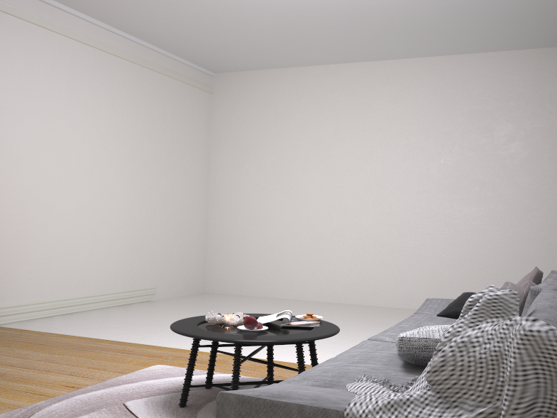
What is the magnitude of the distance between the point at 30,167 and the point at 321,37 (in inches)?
137

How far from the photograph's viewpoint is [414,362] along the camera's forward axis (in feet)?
8.25

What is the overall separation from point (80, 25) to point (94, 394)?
4585 millimetres

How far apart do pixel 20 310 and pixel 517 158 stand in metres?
5.73

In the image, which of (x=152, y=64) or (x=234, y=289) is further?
(x=234, y=289)

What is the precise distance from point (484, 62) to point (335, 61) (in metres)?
1.90

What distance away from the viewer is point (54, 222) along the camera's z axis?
658 cm

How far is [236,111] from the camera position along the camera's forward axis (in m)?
9.12

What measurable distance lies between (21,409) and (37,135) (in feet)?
12.1

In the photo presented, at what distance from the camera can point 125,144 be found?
757 cm

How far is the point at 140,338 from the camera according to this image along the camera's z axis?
551 centimetres

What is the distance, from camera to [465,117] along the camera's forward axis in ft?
25.3

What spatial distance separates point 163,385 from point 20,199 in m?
3.17

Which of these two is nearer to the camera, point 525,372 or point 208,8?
point 525,372

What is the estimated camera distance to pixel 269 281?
28.9 feet

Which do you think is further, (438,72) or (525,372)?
(438,72)

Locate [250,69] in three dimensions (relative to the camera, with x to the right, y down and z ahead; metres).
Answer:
(-0.40, -1.98, 9.00)

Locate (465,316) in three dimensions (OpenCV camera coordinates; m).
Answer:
(0.56, 0.33, 1.87)

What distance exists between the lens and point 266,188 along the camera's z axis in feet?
29.1

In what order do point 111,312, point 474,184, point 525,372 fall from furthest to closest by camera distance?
point 474,184 > point 111,312 > point 525,372

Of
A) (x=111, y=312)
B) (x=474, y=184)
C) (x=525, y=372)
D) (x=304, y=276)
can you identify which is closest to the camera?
(x=525, y=372)

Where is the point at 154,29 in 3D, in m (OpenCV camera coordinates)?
(-1.42, -2.06, 7.29)

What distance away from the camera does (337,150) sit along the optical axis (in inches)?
332
